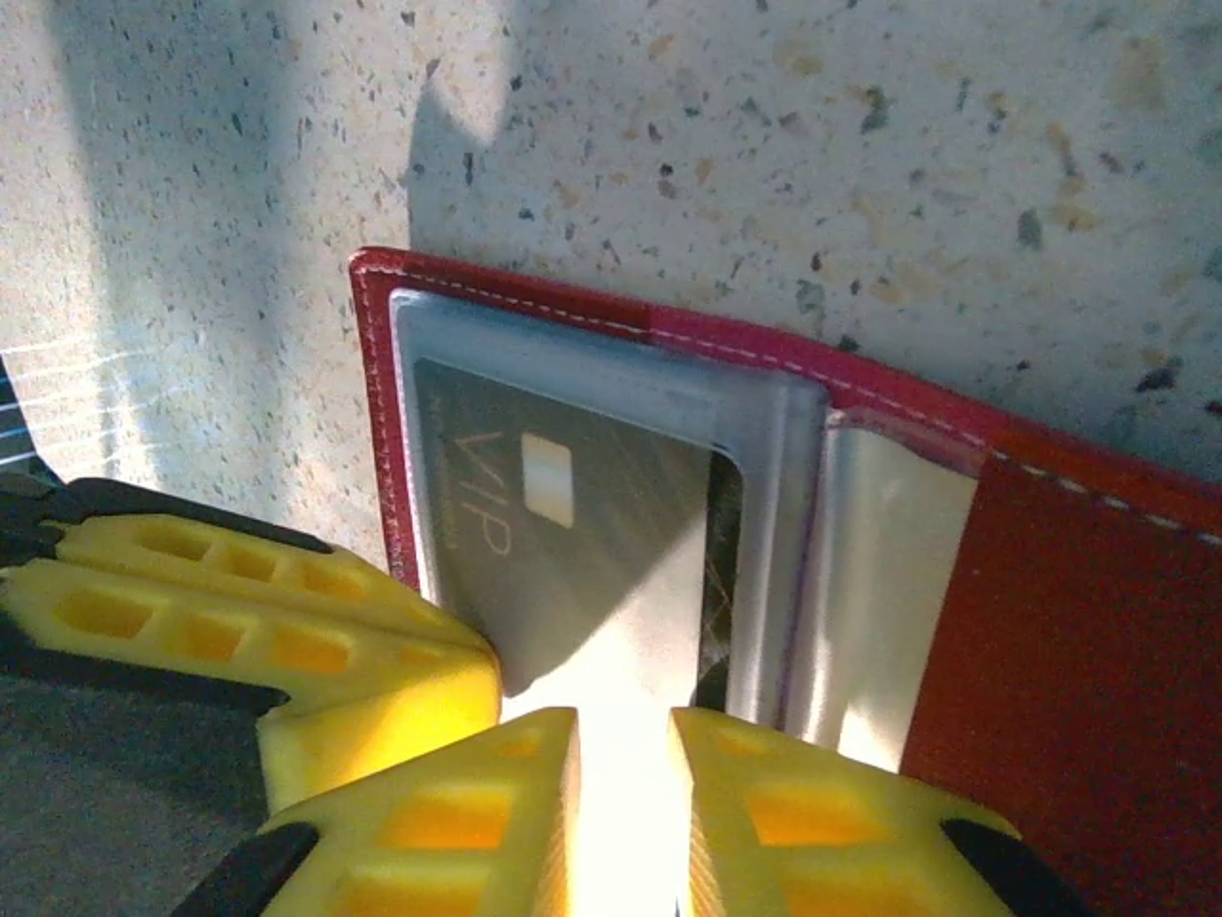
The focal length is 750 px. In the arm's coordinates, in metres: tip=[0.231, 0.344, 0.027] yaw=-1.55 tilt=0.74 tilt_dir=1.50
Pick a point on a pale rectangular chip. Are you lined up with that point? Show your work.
Pale rectangular chip: pixel (552, 478)
Going straight down, the gripper lands at: (651, 723)
Error right in the image ≈ -0.015 m
Error up in the image ≈ 0.030 m
Image right, in the arm's axes = (cos(yaw), sin(yaw)) = (cos(-1.55), sin(-1.55)) = (0.021, -1.000)
Image up, in the arm's axes = (-sin(yaw), cos(yaw)) = (1.000, 0.021)
Move = error right × image right + error up × image up = -0.015 × (0.021, -1.000) + 0.030 × (1.000, 0.021) = (0.030, 0.016) m
New position = tip + move = (0.231, 0.344) + (0.030, 0.016) = (0.261, 0.360) m
Length of the move = √(0.030² + 0.016²) = 0.034 m
Lined up (within 0.02 m)? 0.034 ≥ 0.02, so no
